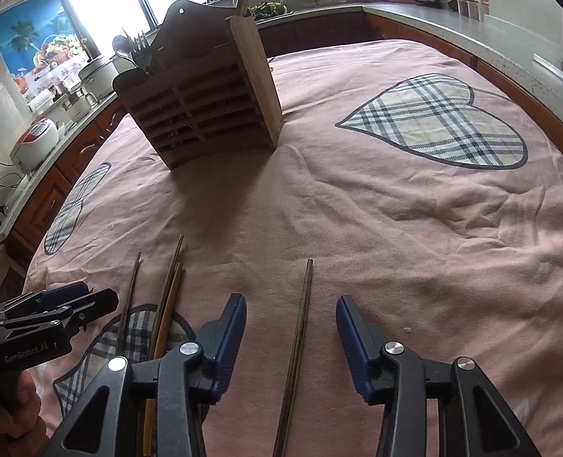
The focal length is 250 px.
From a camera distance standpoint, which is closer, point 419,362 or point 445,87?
point 419,362

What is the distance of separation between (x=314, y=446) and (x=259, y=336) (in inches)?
2.75

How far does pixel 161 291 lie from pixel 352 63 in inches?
17.14

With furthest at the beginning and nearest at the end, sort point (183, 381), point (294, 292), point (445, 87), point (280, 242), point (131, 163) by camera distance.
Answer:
point (131, 163), point (445, 87), point (280, 242), point (294, 292), point (183, 381)

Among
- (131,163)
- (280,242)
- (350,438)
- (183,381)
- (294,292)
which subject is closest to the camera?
(183,381)

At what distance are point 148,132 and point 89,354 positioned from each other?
0.782ft

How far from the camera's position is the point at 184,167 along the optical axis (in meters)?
0.27

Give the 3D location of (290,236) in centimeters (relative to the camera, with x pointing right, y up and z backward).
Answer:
(0.6, -0.5, -17.0)

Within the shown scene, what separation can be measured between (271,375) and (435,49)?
1.924 ft

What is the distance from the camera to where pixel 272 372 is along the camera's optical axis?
0.12m

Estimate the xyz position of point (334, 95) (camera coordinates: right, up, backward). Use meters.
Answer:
(0.066, 0.171, -0.288)

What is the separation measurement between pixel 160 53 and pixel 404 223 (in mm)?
249

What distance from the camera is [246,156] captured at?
24.8cm

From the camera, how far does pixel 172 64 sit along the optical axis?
0.18 m

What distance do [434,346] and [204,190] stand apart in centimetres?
22.1

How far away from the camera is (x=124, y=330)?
6.35 inches

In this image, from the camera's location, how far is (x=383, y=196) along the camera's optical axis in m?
0.17

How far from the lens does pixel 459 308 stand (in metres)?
0.10

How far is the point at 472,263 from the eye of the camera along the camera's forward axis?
0.11 meters

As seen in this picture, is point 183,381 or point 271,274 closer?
point 183,381

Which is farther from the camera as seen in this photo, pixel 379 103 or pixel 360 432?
pixel 379 103

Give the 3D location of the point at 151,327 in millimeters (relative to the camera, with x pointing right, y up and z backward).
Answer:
(-95, -71, -156)

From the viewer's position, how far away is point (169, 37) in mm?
182
